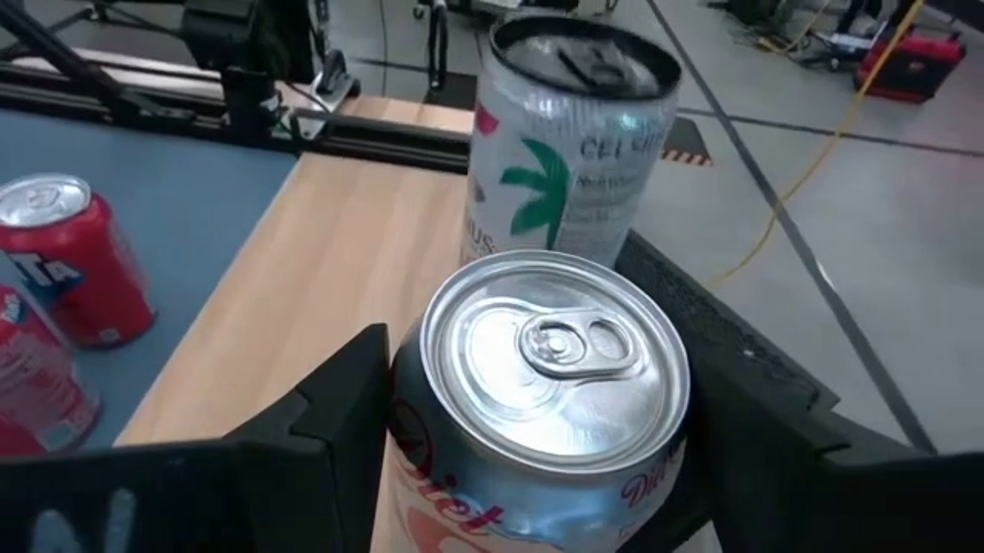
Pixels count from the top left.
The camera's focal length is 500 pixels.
Question: Compute the depth of the silver-and-red aluminium can seen at [63, 245] in camera coordinates. No need to be exact. Write numbers in words.
Answer: Three hundred fifteen millimetres.

Question: the silver lid seen at [551, 346] how wide
No need to be exact. Write numbers in words.
Answer: Fifty-three millimetres.

Question: How much distance separates the camera from the silver lid seen at [551, 346]? No need to be exact. Write numbers in words.
Answer: Ninety-eight millimetres.

